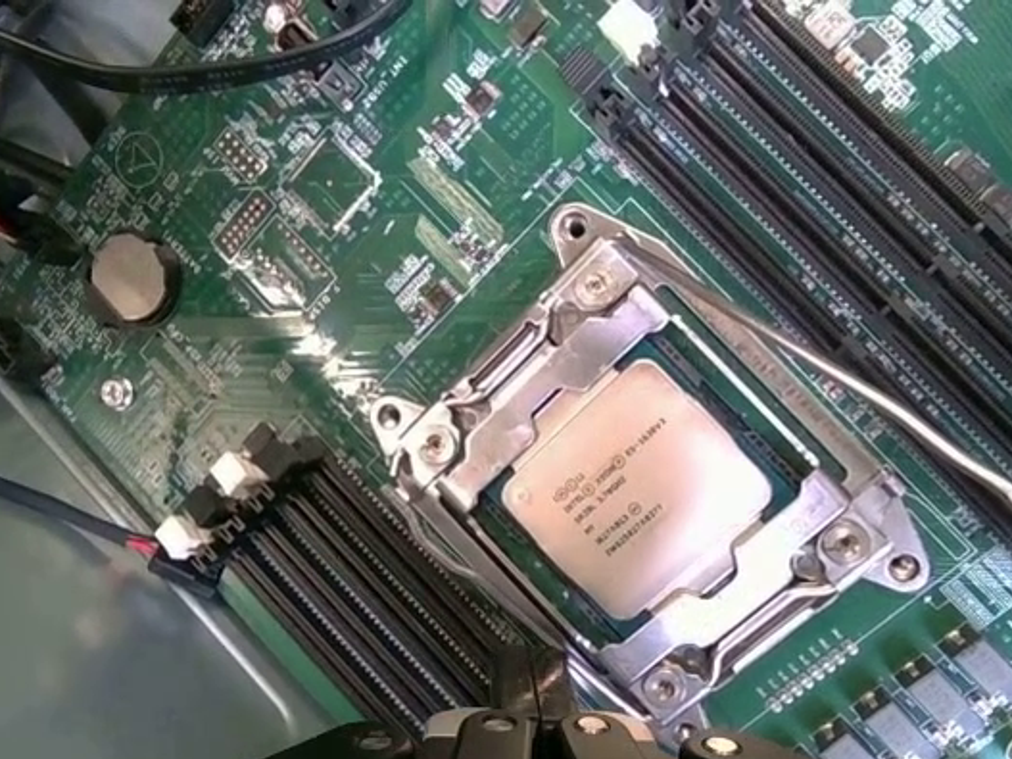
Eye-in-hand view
Prompt: To swap the coin battery @ (131, 279) and the thin metal lever, which way should someone at the camera slide the thin metal lever, left or right? Format: JSON
Response: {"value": "left"}

Prompt: If the coin battery @ (131, 279) were pushed directly away from the cpu, would it move to the right or left in the image? Format: JSON
Response: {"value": "left"}

Prompt: Which of the coin battery @ (131, 279) or the thin metal lever would a wiper moving downward from the image's top border reach sooner? Format: JSON
Response: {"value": "the coin battery"}

Prompt: If the camera rolled a half turn around its lens axis, which side of the image would the thin metal lever be on, left or right? Format: JSON
Response: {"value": "left"}

Prompt: If you edit the photo so the cpu and the socket trade places, would the cpu then be on the right or left of the socket? Format: JSON
Response: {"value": "left"}

